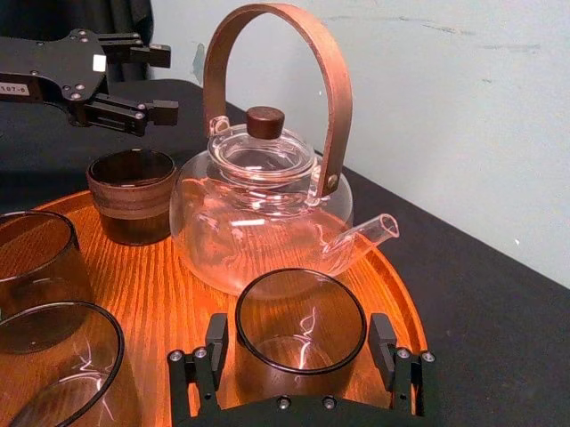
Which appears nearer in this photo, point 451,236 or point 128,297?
point 128,297

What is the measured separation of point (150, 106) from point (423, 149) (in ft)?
0.936

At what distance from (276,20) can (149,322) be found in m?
0.462

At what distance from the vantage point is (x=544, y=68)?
28.5 centimetres

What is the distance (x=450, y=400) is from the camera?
0.700 feet

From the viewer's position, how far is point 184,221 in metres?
0.252

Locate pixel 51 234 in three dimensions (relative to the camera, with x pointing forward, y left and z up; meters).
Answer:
(0.235, 0.159, -0.010)

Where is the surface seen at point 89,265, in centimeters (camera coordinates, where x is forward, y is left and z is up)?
(27.5, 15.6, -3.7)

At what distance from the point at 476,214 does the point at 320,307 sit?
25.1 cm

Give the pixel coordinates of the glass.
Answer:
(301, 324)

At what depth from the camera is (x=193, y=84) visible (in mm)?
756

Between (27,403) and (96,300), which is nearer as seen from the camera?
(27,403)

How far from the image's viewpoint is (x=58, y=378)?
0.195 meters

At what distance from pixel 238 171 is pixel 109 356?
0.131 metres

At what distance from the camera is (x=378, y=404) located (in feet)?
0.668

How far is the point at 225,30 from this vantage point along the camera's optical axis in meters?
0.236

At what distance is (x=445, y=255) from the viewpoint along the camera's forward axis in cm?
33.3

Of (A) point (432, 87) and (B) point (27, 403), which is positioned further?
(A) point (432, 87)
